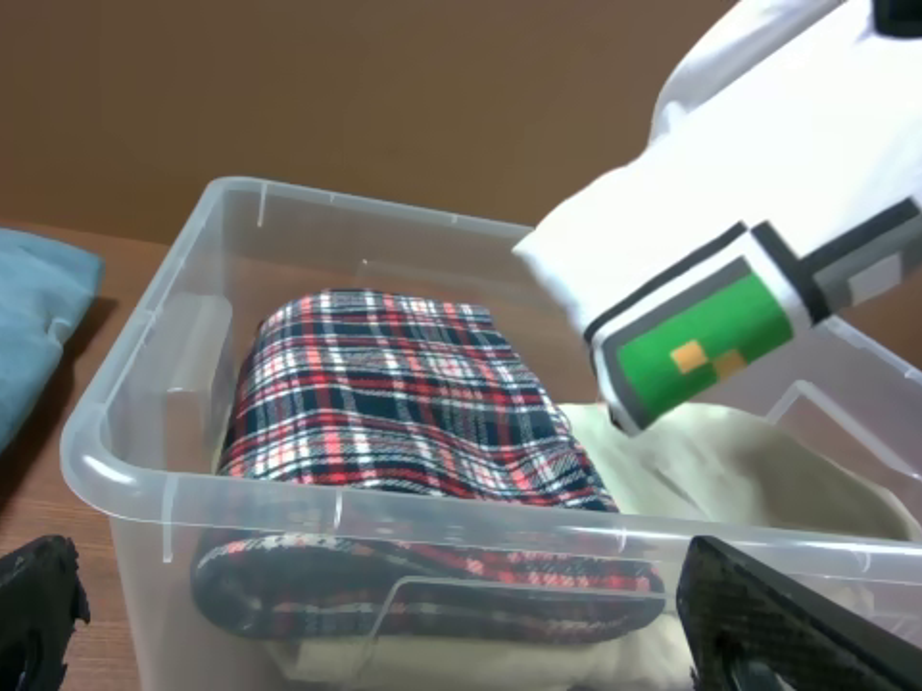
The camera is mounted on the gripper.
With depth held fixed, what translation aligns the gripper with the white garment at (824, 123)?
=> 15.1 cm right / 4.8 cm up
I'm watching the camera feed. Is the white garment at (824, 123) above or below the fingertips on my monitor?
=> above
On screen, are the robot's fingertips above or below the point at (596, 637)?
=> above
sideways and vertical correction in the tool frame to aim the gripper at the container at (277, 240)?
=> 6.8 cm left / 4.1 cm down
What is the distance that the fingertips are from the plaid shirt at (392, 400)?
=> 19.4 cm
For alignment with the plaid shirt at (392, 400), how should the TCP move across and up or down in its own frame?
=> 0.3 cm right / 7.7 cm down
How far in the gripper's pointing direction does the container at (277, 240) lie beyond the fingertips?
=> 31.1 cm
